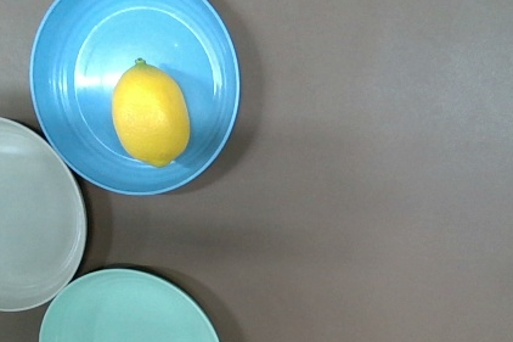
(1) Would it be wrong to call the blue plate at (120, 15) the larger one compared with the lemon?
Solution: no
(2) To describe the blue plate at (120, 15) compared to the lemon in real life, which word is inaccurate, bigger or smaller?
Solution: smaller
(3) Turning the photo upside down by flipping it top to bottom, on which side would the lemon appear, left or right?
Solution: left
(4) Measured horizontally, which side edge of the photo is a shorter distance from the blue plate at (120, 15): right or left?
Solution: left
